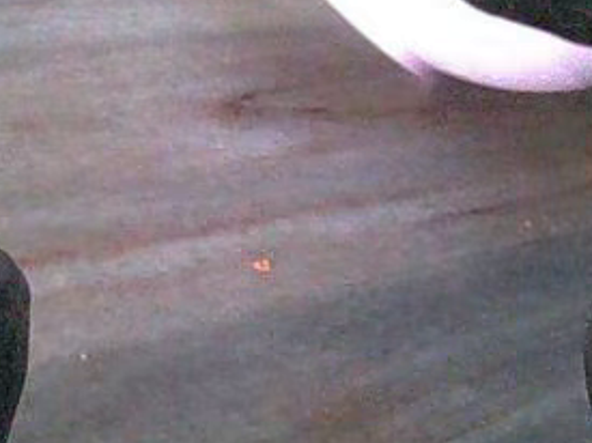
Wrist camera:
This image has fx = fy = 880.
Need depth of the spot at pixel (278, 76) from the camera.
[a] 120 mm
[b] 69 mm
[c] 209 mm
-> c
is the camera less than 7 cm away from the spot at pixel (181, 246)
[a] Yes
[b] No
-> b
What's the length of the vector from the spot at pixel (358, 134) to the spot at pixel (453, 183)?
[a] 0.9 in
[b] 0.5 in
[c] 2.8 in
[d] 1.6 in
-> a
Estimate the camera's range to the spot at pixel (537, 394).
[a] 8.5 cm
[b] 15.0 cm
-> b
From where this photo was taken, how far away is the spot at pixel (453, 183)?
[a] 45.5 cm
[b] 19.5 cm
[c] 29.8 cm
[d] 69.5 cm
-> b
